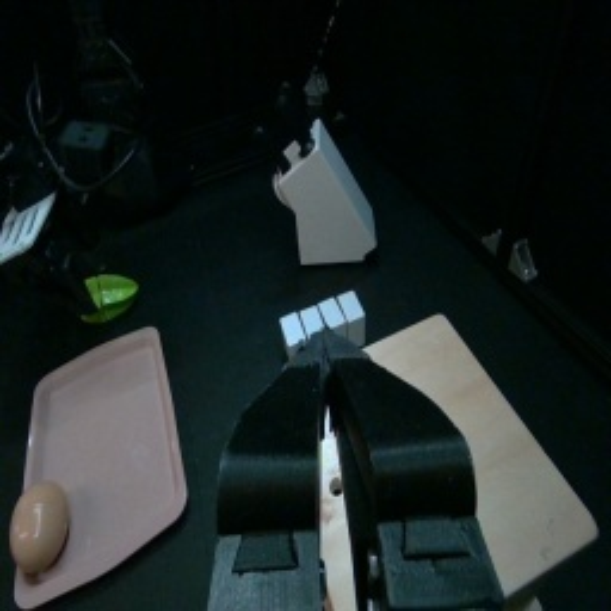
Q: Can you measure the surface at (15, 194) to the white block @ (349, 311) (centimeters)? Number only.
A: 38.0
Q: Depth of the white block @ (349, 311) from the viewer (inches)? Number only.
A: 18.5
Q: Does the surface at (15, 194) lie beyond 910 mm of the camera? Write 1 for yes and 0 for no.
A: 0
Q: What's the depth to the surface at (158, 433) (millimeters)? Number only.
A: 442
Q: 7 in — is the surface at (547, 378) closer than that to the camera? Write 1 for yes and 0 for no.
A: 0
